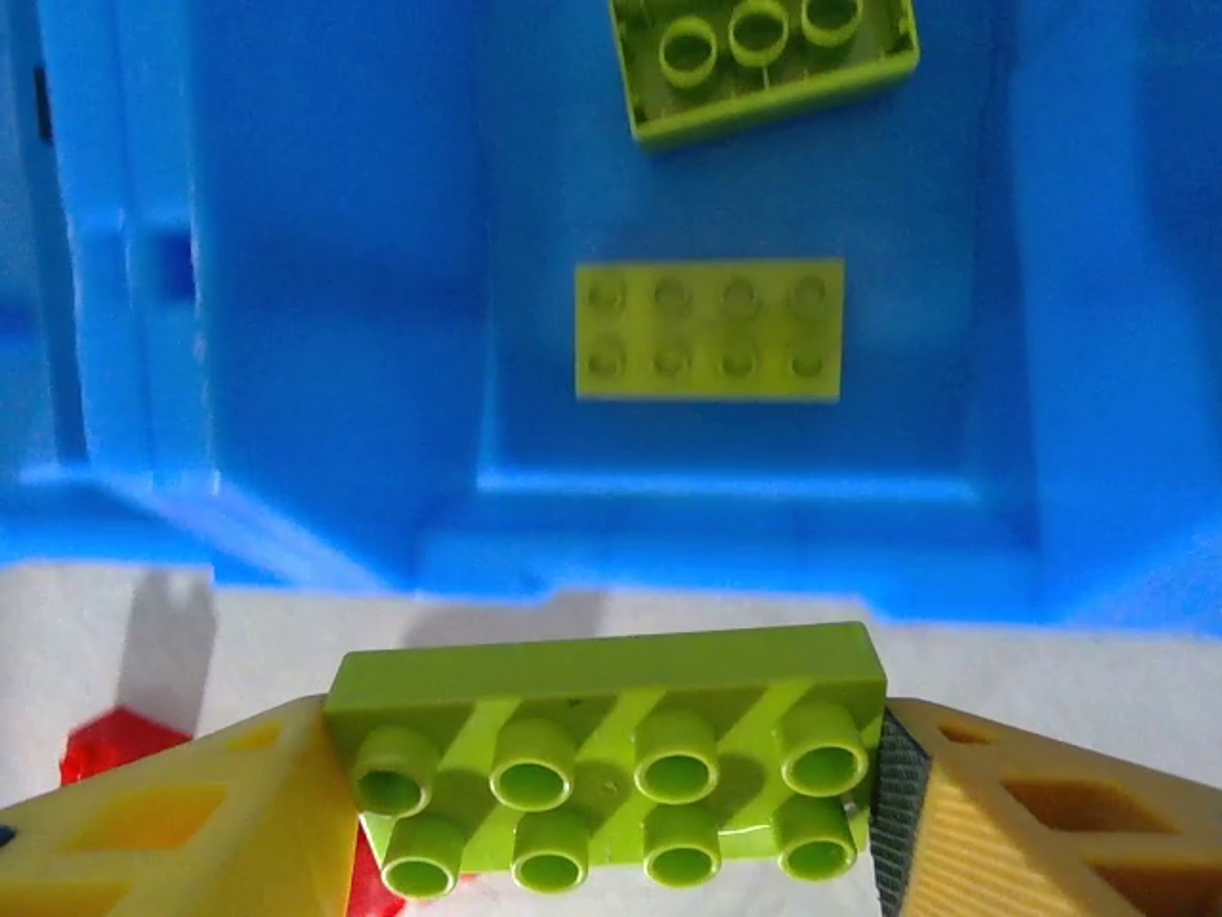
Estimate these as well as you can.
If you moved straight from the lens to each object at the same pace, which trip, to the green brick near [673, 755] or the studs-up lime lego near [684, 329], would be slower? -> the studs-up lime lego
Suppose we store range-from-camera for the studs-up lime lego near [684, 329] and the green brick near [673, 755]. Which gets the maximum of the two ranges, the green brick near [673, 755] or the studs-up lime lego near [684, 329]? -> the studs-up lime lego
